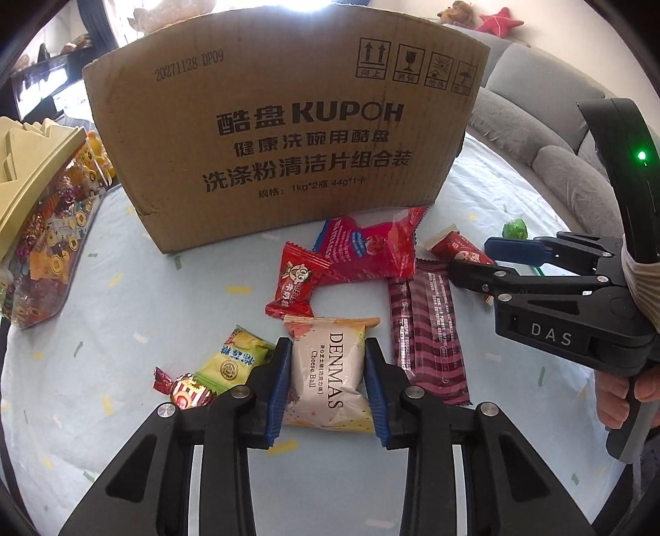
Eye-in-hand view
The depth of the surface at (313,474) is 96 millimeters.
The surface at (293,178) and the surface at (369,113) are 61 millimeters apart.
The estimated depth of the surface at (369,113) from the camera is 118 millimeters.
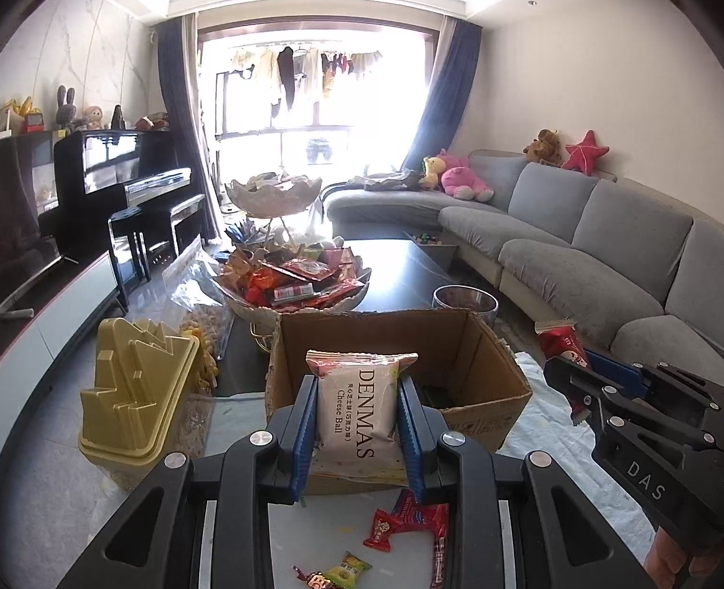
The depth of the surface at (324,498) is 265 millimeters.
The surface at (283,337) and the surface at (353,202) are 1641 millimeters apart.
The estimated depth of the surface at (551,219) from the camera is 1523 millimeters.
